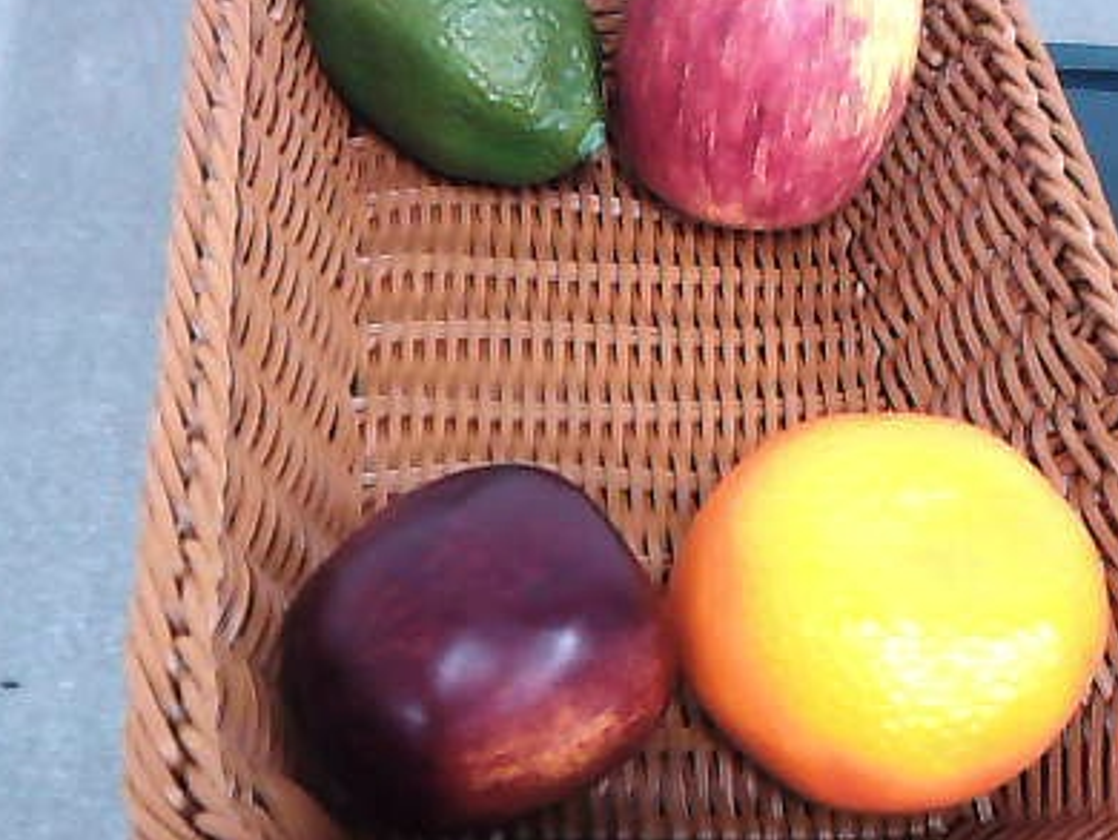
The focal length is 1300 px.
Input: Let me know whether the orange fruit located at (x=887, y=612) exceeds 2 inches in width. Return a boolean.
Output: True
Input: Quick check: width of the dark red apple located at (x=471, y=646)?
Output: 2.7 inches
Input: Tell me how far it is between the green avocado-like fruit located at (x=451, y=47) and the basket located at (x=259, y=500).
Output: 5.1 inches
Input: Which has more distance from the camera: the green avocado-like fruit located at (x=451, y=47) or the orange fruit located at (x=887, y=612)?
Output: The green avocado-like fruit
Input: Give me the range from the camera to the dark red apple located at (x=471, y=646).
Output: 8.1 inches
